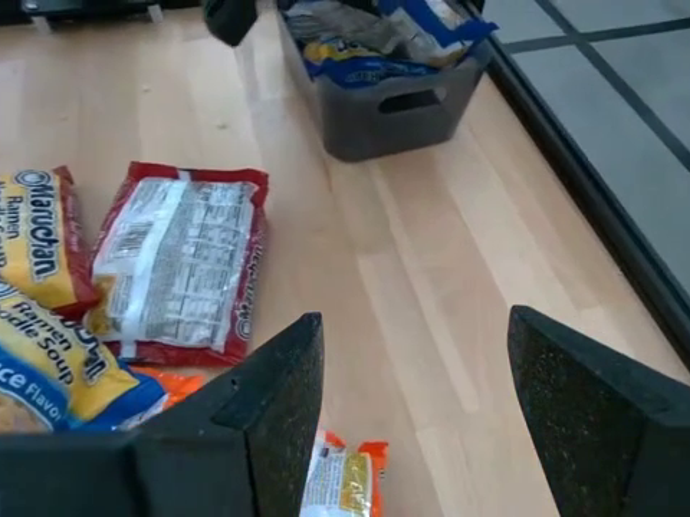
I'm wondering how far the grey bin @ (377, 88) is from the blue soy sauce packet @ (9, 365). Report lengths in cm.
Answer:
27.0 cm
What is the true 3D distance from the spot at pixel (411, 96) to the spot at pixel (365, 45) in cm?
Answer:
5.0 cm
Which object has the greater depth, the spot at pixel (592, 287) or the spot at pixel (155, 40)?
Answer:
the spot at pixel (155, 40)
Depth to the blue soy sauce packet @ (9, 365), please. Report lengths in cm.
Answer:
23.1 cm
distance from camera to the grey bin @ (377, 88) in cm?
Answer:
32.9 cm
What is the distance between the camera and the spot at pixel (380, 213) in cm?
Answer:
36.7 cm
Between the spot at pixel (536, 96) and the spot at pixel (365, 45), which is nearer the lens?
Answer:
the spot at pixel (365, 45)
